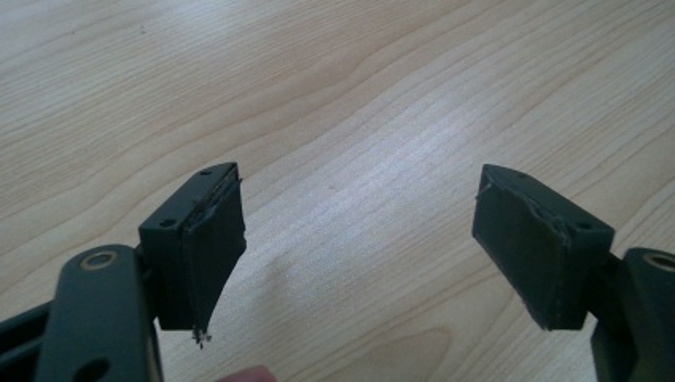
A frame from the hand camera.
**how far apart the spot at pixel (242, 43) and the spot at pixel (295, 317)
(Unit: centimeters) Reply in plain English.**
The segment joining the spot at pixel (242, 43) and the spot at pixel (295, 317) has a length of 14cm.

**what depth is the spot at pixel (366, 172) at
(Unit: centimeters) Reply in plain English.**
The spot at pixel (366, 172) sits 16cm from the camera.

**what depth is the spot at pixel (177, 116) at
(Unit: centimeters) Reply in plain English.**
The distance between the camera and the spot at pixel (177, 116) comes out to 17cm.

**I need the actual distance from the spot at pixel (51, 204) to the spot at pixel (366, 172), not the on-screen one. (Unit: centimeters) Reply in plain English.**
The straight-line distance between the spot at pixel (51, 204) and the spot at pixel (366, 172) is 14cm.

